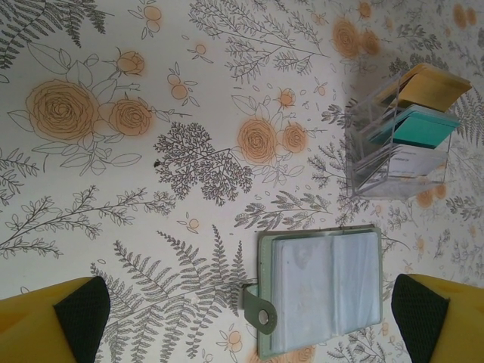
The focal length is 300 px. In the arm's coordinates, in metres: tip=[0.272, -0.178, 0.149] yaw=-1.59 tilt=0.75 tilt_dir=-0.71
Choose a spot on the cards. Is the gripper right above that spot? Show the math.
Cards: at (415, 125)
Where the gripper would land: (152, 247)
Gap right in the image ≈ 0.232 m
Gap up in the image ≈ 0.105 m
Image right, in the arm's axes = (cos(yaw), sin(yaw)) = (cos(-1.59), sin(-1.59)) = (-0.019, -1.000)
Image up, in the arm's axes = (-sin(yaw), cos(yaw)) = (1.000, -0.019)
Move = gap right × image right + gap up × image up = 0.232 × (-0.019, -1.000) + 0.105 × (1.000, -0.019) = (0.101, -0.234) m
Goal = tip + move = (0.272, -0.178) + (0.101, -0.234) = (0.373, -0.412) m
Length of the move = √(0.101² + (-0.234)²) = 0.255 m
Lined up (within 0.02 m)? 0.255 ≥ 0.02, so no
